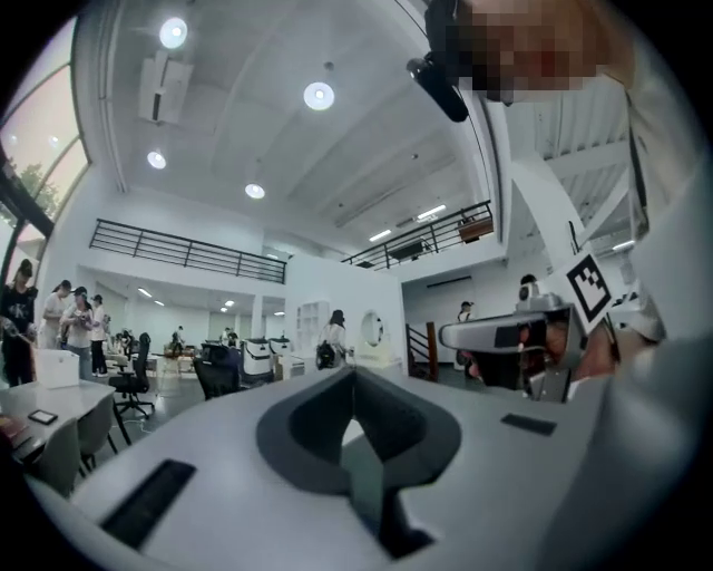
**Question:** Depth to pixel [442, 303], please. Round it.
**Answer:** 404 cm or so.

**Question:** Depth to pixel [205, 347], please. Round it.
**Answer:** 115 cm or so.

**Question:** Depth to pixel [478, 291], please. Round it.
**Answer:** 356 cm or so.

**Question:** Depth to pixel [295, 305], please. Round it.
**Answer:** 421 cm or so.

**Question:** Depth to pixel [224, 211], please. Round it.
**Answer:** 415 cm or so.

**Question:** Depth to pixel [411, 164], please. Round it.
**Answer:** 435 cm or so.

